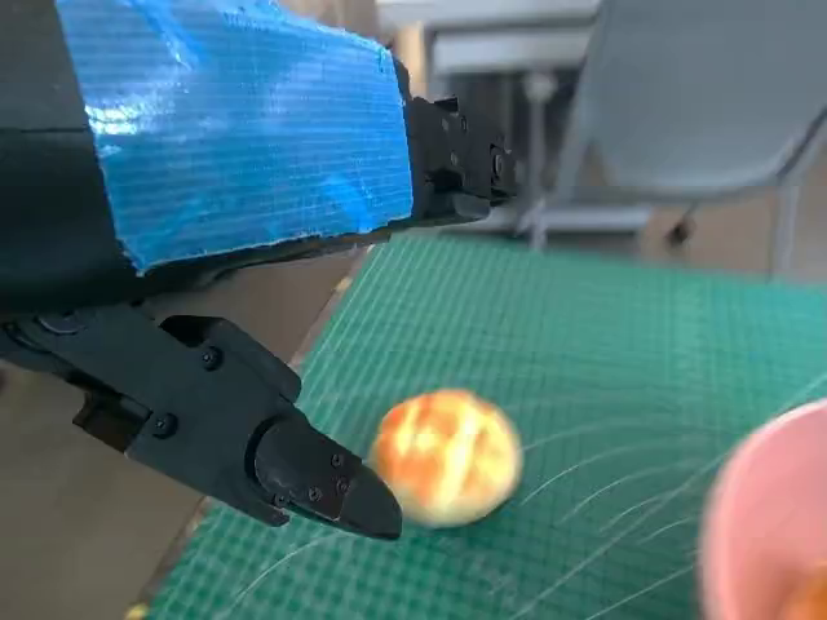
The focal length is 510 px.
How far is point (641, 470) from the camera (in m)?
0.283
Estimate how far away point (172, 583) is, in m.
0.265
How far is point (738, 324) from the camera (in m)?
0.348
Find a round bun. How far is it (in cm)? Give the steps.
Location: (446, 452)
Endpoints: (411, 399), (487, 513)
Size in pixels = √((487 - 411)² + (513 - 399)²) = 137 px
True size ≈ 6.9 cm
Distance from the camera = focal length · true size / size in pixels = 510 · 6.9 / 137 = 25.7 cm
